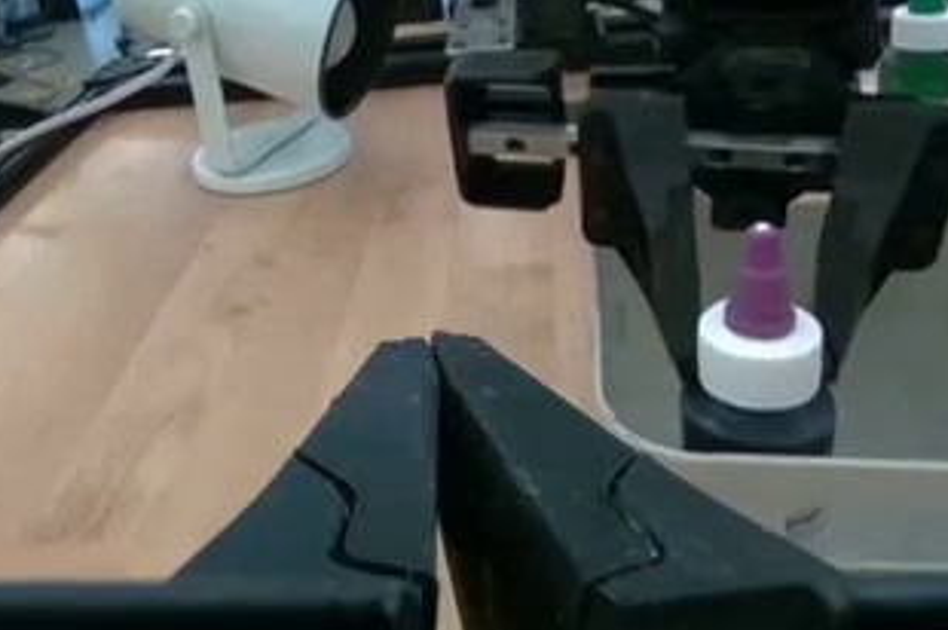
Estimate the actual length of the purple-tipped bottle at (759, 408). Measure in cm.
5.2 centimetres

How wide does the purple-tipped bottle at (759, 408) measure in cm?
2.7 centimetres

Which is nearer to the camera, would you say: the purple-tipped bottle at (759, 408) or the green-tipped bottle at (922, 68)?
the purple-tipped bottle

